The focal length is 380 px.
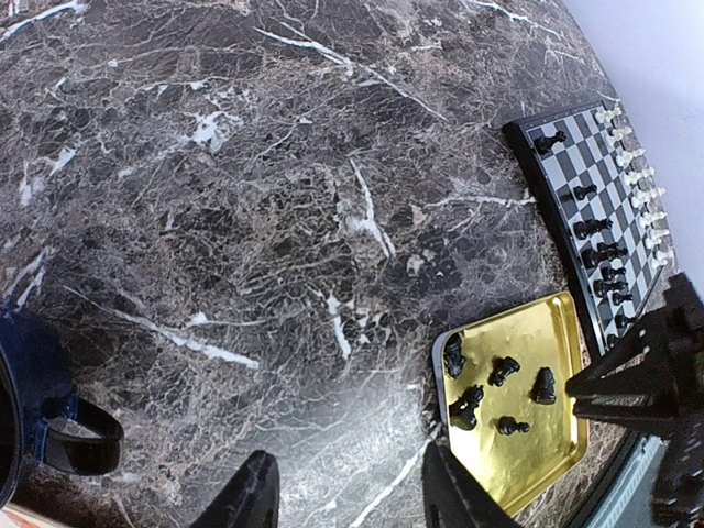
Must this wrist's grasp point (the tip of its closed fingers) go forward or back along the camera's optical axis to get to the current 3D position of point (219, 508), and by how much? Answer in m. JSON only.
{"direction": "back", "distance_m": 0.031}

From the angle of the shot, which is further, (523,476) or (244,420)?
(523,476)

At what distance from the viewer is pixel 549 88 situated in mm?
389

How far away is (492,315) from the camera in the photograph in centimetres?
27.9

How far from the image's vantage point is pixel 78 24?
7.01 inches

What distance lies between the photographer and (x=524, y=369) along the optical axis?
28.5 cm

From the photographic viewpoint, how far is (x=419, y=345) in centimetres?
24.7

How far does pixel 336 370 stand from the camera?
220mm

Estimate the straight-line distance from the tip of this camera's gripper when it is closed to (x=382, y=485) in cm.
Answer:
15.8

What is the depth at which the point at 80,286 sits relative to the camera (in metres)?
0.17

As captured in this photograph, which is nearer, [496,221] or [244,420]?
[244,420]

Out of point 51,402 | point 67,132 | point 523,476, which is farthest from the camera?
point 523,476

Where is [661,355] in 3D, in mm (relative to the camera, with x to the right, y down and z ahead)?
(183, 52, 158)

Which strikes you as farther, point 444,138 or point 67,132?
point 444,138

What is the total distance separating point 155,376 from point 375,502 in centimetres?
15.9

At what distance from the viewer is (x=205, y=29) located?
0.711ft

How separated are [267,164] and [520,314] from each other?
0.23m

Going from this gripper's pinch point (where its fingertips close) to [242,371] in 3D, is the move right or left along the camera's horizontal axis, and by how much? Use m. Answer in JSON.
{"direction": "left", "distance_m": 0.057}

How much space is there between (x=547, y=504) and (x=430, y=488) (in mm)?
321

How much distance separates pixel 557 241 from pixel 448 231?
14.0cm

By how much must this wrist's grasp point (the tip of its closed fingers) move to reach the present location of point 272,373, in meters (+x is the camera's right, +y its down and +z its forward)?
(-0.042, 0.007, 0.111)

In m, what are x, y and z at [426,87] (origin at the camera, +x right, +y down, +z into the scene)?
(0.071, -0.151, 0.291)

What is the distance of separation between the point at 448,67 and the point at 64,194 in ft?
1.06

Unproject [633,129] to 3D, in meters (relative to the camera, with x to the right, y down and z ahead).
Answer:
(0.534, -0.250, 0.520)

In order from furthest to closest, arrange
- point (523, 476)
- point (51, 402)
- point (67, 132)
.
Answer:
point (523, 476)
point (67, 132)
point (51, 402)

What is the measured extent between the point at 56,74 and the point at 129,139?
7.7 centimetres

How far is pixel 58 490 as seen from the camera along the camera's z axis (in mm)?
140
